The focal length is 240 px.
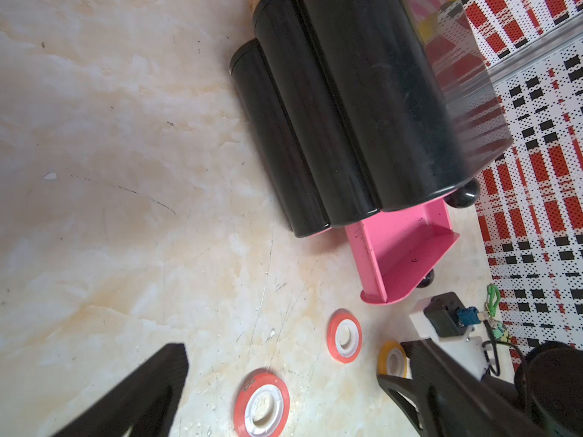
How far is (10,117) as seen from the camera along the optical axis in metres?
0.178

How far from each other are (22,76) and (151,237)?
14.3cm

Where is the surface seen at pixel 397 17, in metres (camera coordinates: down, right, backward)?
(-0.118, 0.067, -0.151)

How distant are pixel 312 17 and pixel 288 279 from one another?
0.225 m

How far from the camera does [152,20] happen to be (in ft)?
0.820

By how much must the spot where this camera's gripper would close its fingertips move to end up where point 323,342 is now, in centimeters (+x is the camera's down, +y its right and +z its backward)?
(8.6, 3.6, -19.1)

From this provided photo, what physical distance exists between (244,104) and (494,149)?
23.4cm

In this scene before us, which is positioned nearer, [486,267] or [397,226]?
[397,226]

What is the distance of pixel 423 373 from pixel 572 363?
181 millimetres

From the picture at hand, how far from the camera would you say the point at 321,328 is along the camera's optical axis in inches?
11.38

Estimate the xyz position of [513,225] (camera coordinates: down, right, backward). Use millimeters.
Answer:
(16, 573, -619)

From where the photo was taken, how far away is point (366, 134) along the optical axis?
0.171 metres

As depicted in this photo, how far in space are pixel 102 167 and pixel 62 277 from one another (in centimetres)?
8.2

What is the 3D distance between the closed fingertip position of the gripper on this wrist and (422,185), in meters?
0.124

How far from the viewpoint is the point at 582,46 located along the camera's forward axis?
0.517 meters

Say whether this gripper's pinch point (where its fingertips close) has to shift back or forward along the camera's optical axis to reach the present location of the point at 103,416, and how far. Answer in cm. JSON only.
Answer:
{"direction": "back", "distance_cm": 3.3}

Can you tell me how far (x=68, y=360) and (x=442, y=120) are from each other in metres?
0.288

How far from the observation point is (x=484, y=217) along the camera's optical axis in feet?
2.198

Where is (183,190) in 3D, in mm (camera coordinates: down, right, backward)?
(-25, -102, -234)

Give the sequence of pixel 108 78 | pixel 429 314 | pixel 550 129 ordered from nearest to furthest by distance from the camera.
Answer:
1. pixel 108 78
2. pixel 429 314
3. pixel 550 129

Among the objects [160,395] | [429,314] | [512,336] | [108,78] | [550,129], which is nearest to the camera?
[160,395]

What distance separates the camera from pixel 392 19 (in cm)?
15.1

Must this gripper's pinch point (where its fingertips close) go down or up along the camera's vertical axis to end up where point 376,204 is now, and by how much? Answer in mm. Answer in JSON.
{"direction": "up", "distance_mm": 60}

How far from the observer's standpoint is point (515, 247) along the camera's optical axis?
0.616 m

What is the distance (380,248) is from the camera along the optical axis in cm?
27.0

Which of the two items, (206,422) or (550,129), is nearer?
(206,422)

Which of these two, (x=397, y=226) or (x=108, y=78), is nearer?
(x=108, y=78)
